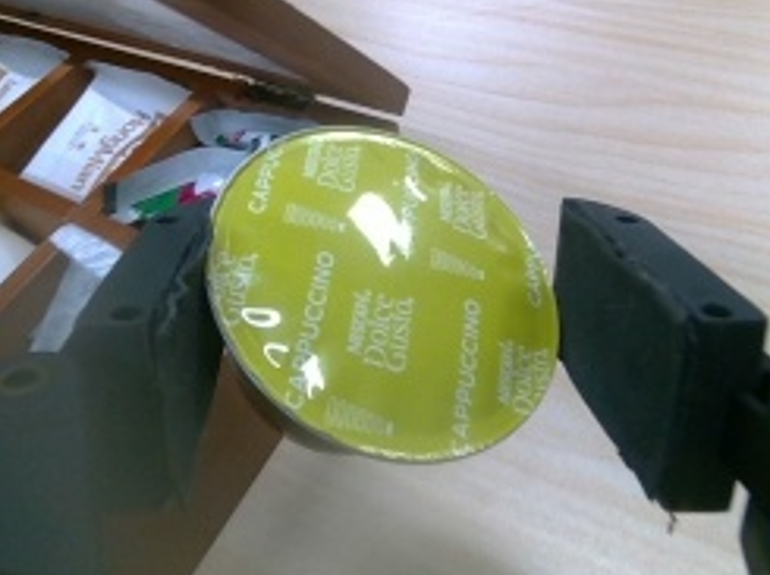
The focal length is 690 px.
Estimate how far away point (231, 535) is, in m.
0.18
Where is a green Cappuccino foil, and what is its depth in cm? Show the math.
Position in the image: (381, 290)
Edges: (209, 293), (551, 293)
Apparent span = 551 - 209 = 342 px
True span ≈ 4.5 cm
Distance = focal length · true span / apparent span = 690 · 4.5 / 342 = 9.1 cm
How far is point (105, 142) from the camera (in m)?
0.23
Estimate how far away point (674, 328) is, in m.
0.07
